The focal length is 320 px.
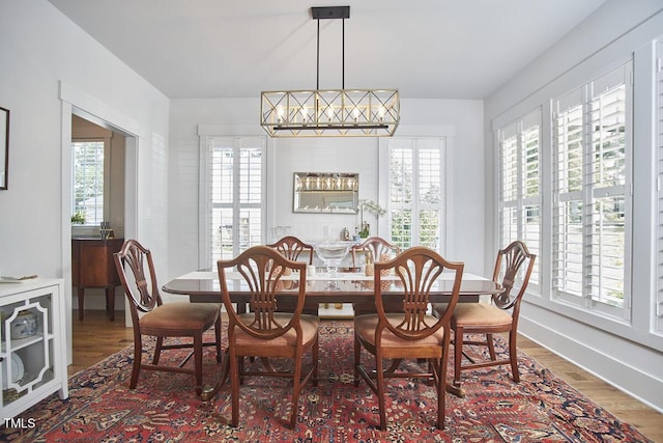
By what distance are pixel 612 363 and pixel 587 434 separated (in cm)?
85

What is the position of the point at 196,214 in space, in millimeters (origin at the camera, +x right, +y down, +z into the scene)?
(-1765, -95, 4176)

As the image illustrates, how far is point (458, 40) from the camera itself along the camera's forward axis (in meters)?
2.84

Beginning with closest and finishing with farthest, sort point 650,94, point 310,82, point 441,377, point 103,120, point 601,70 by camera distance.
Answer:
1. point 441,377
2. point 650,94
3. point 601,70
4. point 103,120
5. point 310,82

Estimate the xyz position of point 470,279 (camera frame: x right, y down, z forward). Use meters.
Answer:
(1.00, 0.42, 2.30)

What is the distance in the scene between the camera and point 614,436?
5.41 ft

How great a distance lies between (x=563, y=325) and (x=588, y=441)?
1375 millimetres

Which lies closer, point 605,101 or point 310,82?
point 605,101

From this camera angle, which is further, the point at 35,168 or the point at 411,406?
the point at 35,168

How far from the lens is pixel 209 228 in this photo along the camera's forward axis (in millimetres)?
4176

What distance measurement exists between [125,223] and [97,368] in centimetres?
156

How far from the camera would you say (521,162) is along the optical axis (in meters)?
3.39

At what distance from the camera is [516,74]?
3480 mm

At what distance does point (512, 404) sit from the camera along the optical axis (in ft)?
6.36

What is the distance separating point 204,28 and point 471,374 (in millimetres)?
3452

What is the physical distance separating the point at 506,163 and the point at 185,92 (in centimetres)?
398

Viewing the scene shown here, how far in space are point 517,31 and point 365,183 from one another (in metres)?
2.15

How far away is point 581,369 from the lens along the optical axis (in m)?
2.45

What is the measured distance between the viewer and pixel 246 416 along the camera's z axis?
181cm

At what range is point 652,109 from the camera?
2.00 metres

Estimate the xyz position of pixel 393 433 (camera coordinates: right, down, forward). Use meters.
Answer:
(0.32, 1.10, 1.66)

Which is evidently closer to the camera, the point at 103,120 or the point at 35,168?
the point at 35,168

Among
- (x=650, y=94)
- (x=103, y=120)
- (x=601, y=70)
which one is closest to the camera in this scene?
(x=650, y=94)
